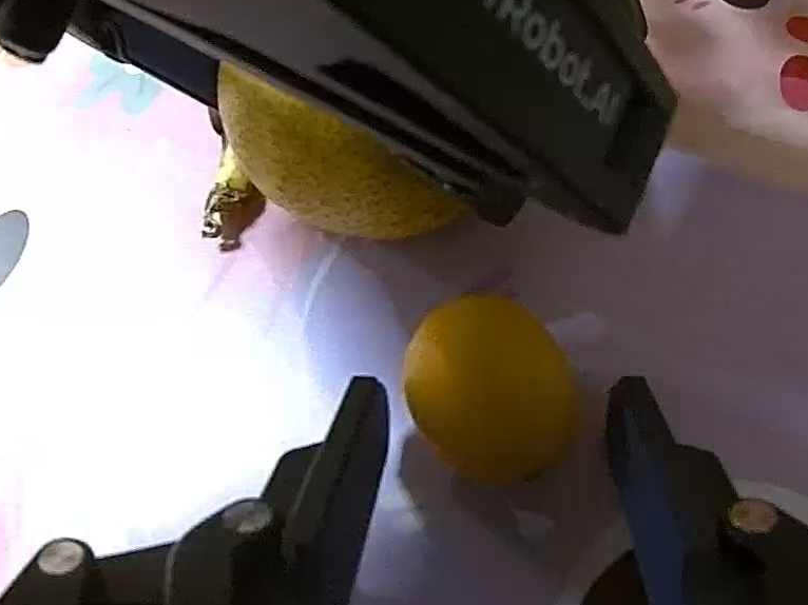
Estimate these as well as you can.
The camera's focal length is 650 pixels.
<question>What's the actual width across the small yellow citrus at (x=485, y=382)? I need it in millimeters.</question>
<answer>About 30 millimeters, judging by the image.</answer>
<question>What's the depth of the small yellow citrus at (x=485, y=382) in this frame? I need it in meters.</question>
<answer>Approximately 0.111 meters.</answer>
